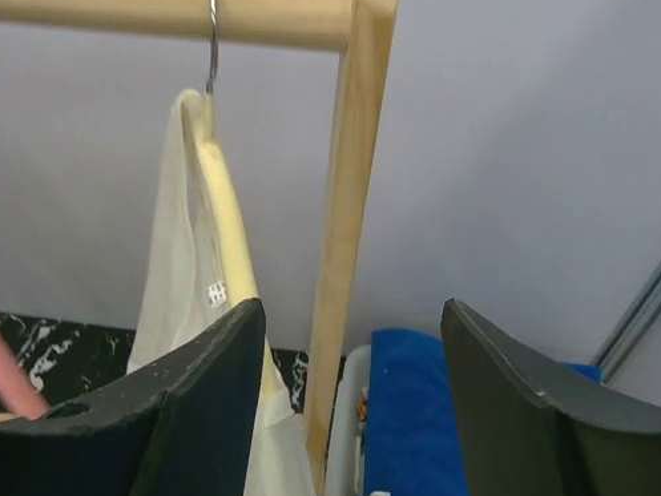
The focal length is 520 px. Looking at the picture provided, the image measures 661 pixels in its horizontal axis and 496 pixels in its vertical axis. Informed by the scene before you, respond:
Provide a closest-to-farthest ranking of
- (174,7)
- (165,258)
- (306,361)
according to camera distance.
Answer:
(174,7)
(165,258)
(306,361)

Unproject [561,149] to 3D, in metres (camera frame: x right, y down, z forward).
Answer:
(0.236, -0.100, 0.518)

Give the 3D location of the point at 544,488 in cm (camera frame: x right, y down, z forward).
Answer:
(2.9, 3.2, 6.8)

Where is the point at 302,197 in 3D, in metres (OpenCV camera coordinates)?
(-0.031, -0.057, 0.593)

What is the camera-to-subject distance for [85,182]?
1.997 ft

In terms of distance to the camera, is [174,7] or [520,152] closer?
[174,7]

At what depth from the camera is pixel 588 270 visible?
62.2cm

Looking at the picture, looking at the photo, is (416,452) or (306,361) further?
(306,361)

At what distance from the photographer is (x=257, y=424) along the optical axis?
0.183 metres

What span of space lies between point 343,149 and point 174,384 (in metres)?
0.173

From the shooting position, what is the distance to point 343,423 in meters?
0.600

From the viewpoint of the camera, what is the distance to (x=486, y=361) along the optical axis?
0.099m

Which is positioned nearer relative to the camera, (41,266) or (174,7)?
(174,7)

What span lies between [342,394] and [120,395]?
21.62 inches

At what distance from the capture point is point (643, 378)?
637mm

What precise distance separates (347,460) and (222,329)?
498 millimetres

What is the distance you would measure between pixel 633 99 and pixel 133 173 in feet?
1.725

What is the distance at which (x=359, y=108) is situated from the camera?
22.9 centimetres

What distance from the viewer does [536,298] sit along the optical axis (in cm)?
66.3

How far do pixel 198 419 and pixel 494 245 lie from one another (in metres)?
0.564

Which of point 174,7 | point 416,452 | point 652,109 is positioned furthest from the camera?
point 416,452

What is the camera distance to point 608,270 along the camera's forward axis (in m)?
0.619

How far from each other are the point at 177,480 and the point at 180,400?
0.012 meters
